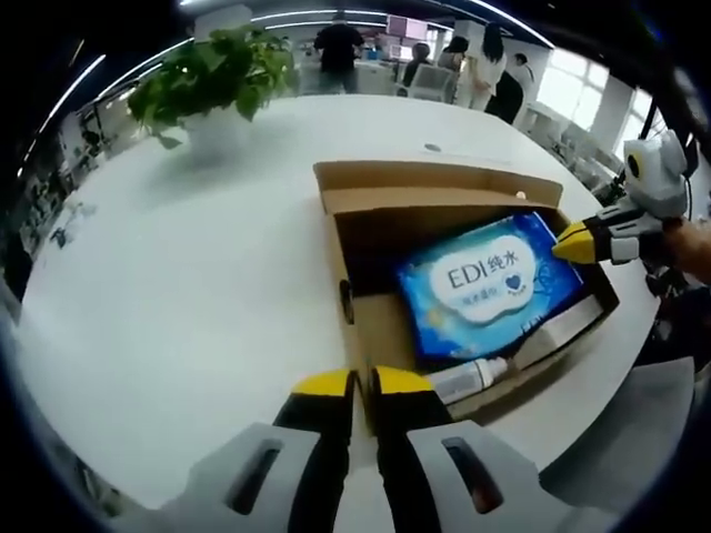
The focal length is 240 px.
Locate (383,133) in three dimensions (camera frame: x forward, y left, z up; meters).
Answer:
(0.504, -0.048, 0.317)

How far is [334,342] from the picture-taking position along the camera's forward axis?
0.203 meters

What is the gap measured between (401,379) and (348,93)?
298.2cm

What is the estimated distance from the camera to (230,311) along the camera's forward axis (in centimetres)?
21.1

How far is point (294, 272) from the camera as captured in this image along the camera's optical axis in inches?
9.69

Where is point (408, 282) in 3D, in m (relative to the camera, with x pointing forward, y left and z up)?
(0.207, -0.039, -0.016)

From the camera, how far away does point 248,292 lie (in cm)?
22.6

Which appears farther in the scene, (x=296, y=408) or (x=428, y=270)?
(x=428, y=270)

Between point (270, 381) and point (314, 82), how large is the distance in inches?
122.35

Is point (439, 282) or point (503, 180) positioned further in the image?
point (503, 180)

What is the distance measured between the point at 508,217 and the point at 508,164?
1.345ft

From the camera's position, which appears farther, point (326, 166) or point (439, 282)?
point (326, 166)

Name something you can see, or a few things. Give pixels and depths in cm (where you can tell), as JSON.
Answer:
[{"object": "brown cardboard shoe box", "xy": [358, 322]}, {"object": "round white table", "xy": [200, 289], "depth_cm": 22.2}]

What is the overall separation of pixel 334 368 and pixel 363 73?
3.010m

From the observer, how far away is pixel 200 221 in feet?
0.943

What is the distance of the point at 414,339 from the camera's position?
0.202m

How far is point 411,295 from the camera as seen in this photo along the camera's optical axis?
0.199 meters

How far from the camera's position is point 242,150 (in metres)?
0.429
